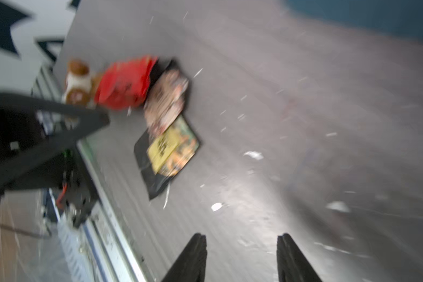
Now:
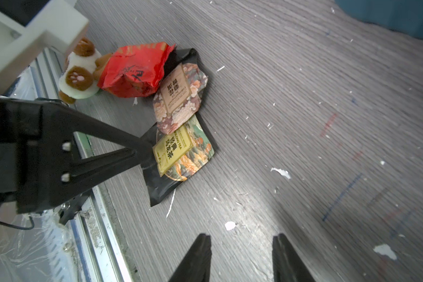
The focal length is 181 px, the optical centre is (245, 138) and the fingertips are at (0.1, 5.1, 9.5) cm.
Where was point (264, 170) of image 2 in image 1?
[239, 155]
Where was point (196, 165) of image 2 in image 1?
[184, 159]
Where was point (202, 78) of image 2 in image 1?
[183, 83]
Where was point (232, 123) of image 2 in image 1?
[211, 119]
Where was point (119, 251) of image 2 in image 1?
[127, 244]
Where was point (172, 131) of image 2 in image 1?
[161, 133]
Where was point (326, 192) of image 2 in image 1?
[289, 165]
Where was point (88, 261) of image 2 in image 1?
[101, 258]
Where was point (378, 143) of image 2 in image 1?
[327, 118]
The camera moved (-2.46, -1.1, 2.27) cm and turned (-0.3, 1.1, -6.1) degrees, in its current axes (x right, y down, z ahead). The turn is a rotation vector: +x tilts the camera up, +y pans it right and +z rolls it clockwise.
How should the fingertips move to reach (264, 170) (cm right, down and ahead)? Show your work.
In image 1: (239, 155)
Lens distortion: small
Without the rotation = (239, 155) rotated by (0.3, -1.1, 6.1) degrees = (234, 153)
Shift in x = 234 - 264 = -30 px
Pixels from centre = 234 - 245 = -11 px
Depth = (focal length * move right - pixels from centre * move ahead) / shift = (181 * (-2.46) - (-11) * 2.27) / (-30) = (-445.26 - (-24.97)) / (-30) = -420.29 / (-30) = 14.0 cm
Right of the camera: about 1.5 cm
Down from the camera: about 2.3 cm
Offset = (right, down, depth) - fingertips = (1.5, 2.3, 14.0) - (0.1, 5.1, 9.5) = (1.4, -2.8, 4.5) cm
Between the fingers? no
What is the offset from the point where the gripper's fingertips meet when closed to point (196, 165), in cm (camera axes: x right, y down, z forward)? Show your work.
In image 1: (184, 159)
Lens distortion: small
Without the rotation = (184, 159) rotated by (0.3, -1.1, 6.1) degrees = (178, 151)
Shift in x = 178 - 196 = -18 px
Pixels from centre = 178 - 245 = -67 px
Depth = (focal length * move right - pixels from centre * move ahead) / shift = (181 * (-2.46) - (-67) * 2.27) / (-18) = (-445.26 - (-152.09)) / (-18) = -293.17 / (-18) = 16.3 cm
Right of the camera = (x - centre x) * depth / focal length = (196 - 245) * 16.3 / 181 = -4.4 cm
Down from the camera = (y - centre y) * depth / focal length = (165 - 138) * 16.3 / 181 = 2.4 cm
Offset = (right, down, depth) - fingertips = (-4.4, 2.4, 16.3) - (0.1, 5.1, 9.5) = (-4.5, -2.7, 6.8) cm
Between the fingers? no
